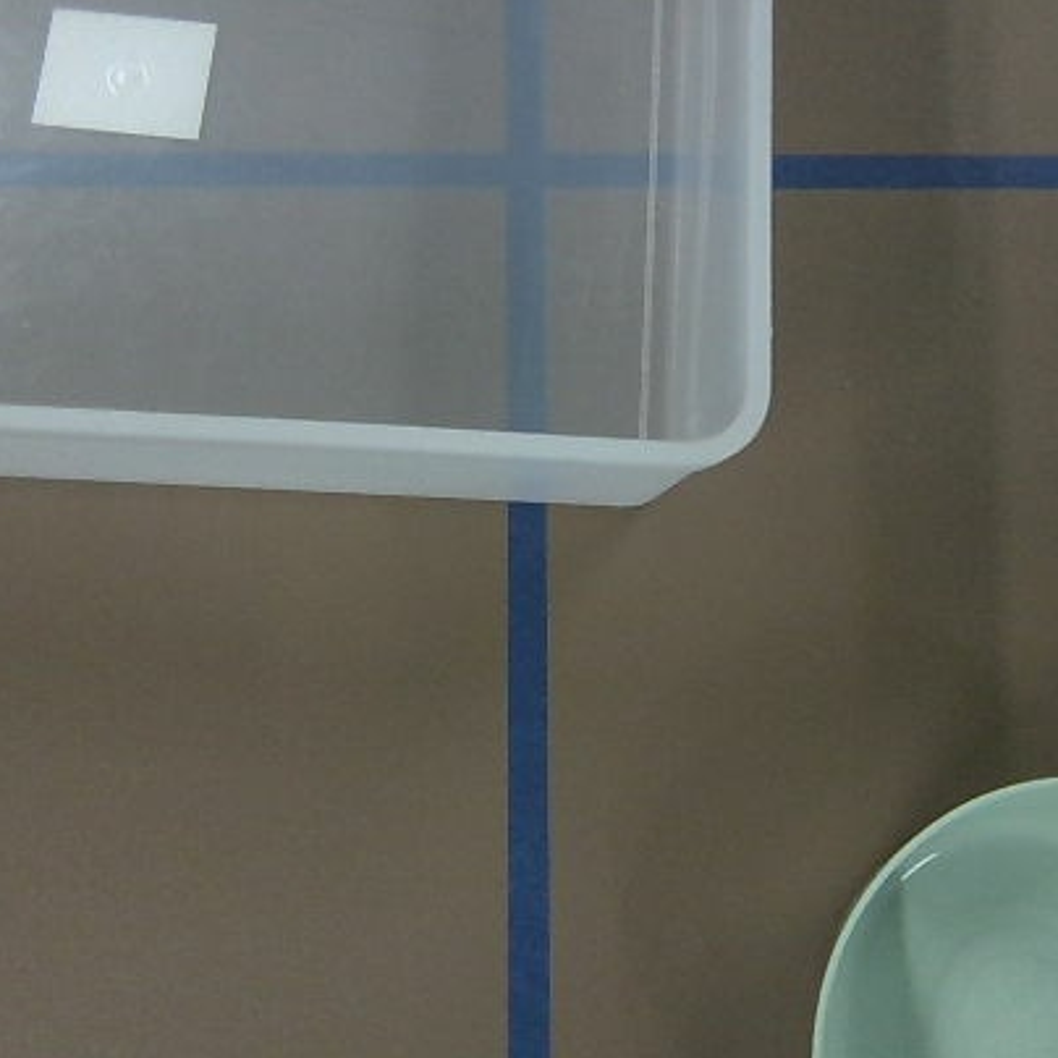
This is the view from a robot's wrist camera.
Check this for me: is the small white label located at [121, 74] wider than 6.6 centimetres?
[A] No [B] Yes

A

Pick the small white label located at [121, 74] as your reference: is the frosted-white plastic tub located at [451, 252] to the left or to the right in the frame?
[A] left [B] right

B

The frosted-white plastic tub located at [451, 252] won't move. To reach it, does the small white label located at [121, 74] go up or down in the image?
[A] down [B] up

A

